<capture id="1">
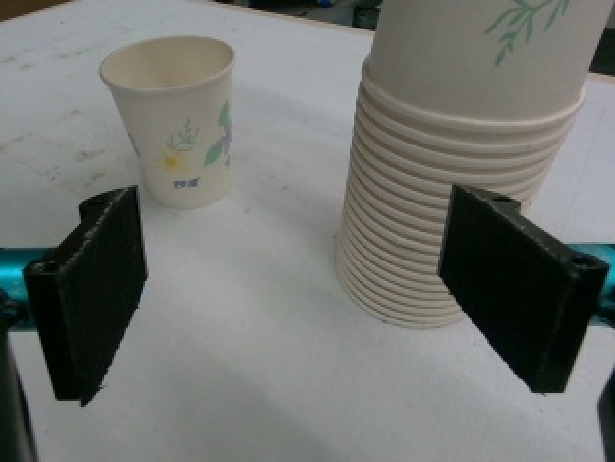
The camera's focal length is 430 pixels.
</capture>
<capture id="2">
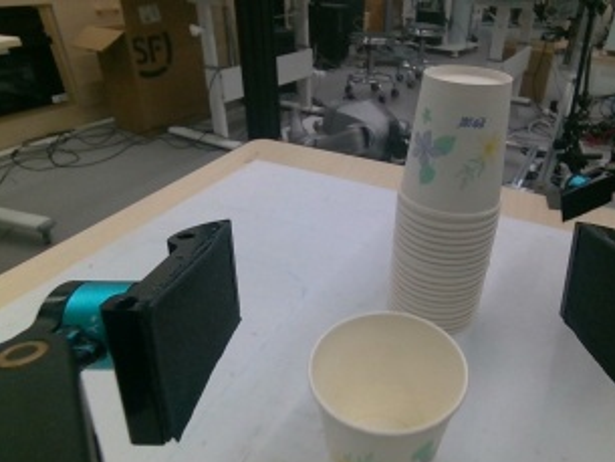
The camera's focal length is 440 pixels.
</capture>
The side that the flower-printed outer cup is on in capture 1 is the left.
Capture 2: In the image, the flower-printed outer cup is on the right.
